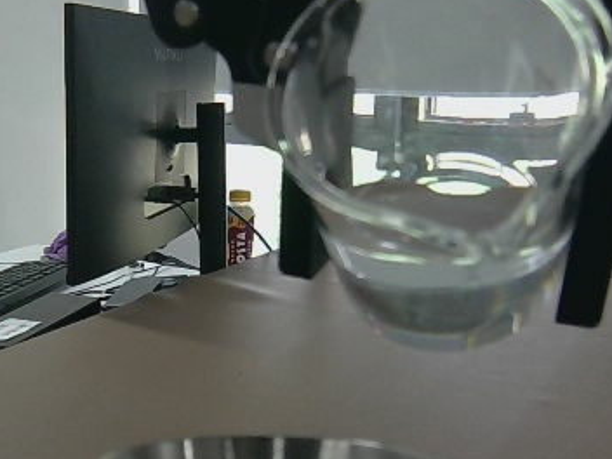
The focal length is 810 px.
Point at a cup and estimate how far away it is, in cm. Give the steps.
Location: (442, 91)
Opposite edges: (269, 82), (577, 185)
Size in pixels = sqrt((577 - 269)^2 + (185 - 82)^2) = 325 px
True size ≈ 4.8 cm
Distance = focal length * true size / size in pixels = 810 * 4.8 / 325 = 12.0 cm
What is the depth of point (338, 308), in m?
0.98
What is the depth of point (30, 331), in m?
1.01
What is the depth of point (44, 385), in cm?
74.6
